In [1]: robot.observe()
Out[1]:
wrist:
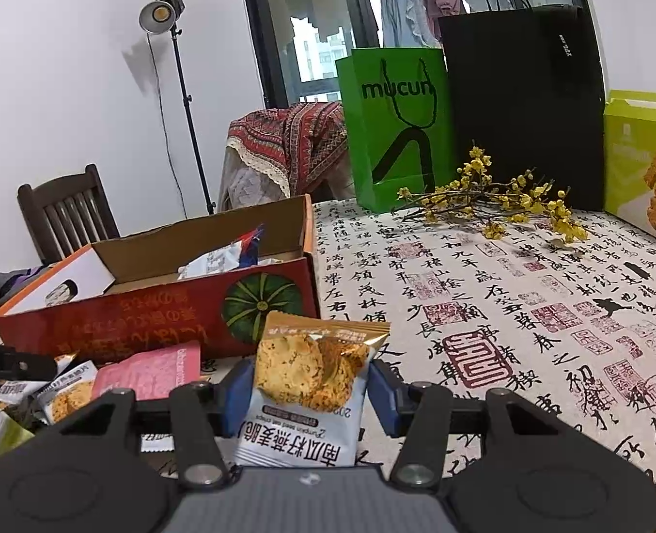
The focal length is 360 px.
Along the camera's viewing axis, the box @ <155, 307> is 9.5 inches out.
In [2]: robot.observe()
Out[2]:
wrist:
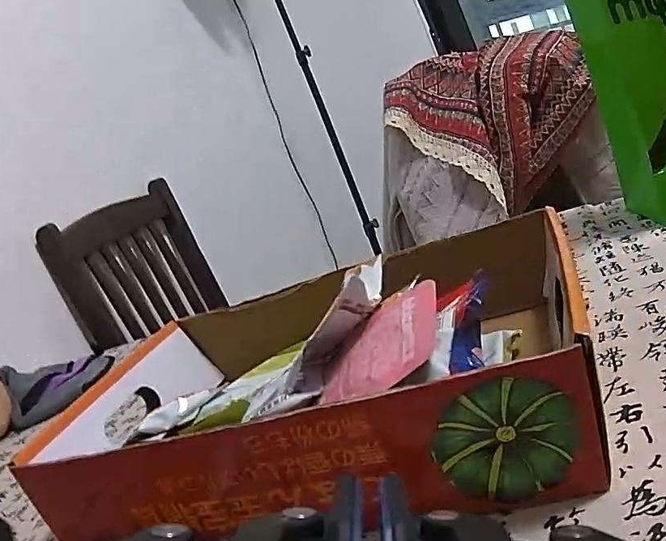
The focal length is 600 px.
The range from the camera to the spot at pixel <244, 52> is 78.3 inches.
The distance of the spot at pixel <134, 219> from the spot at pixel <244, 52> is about 39.6 inches.
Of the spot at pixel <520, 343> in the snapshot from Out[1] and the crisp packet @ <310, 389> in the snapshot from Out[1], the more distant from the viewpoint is the spot at pixel <520, 343> in the snapshot from Out[1].
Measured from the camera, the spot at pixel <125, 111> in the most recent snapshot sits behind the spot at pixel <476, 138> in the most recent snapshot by 9.3 inches.
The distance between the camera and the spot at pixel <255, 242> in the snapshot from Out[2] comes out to 68.2 inches.
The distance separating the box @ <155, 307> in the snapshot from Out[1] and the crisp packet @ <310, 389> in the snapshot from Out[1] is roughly 6.3 inches.
